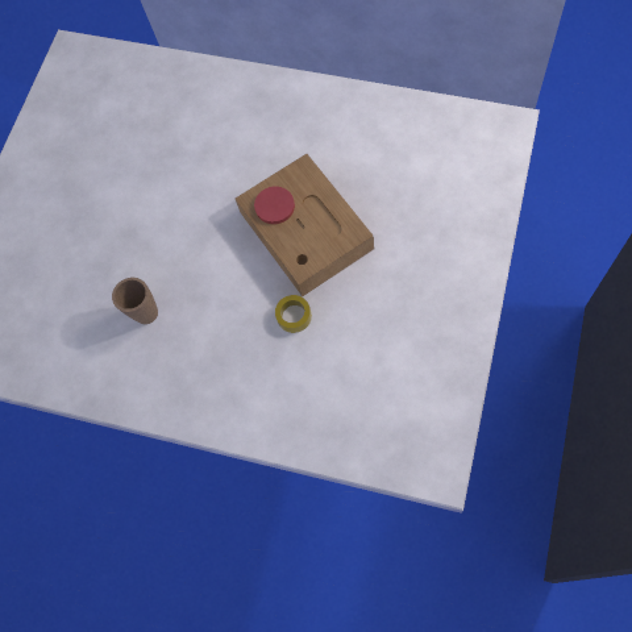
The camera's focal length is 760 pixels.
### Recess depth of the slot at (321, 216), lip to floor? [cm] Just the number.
0.5

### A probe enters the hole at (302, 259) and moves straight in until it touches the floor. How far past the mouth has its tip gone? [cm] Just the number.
1.6

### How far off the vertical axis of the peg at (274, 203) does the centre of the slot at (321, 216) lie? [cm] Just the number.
6.6

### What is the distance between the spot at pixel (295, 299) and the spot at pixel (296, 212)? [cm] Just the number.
12.0

